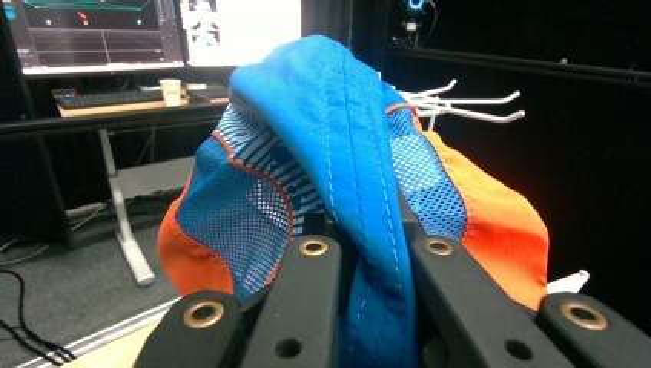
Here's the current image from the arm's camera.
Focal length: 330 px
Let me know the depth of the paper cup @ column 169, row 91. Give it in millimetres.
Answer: 1192 millimetres.
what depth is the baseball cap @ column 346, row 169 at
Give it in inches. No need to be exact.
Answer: 3 inches.
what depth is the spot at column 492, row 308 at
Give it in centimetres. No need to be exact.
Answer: 6 centimetres.
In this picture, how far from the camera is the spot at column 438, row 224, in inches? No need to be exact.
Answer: 4 inches.
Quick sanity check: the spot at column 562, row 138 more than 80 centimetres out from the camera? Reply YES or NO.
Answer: YES.
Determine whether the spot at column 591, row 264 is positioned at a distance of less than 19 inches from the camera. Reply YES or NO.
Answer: NO.
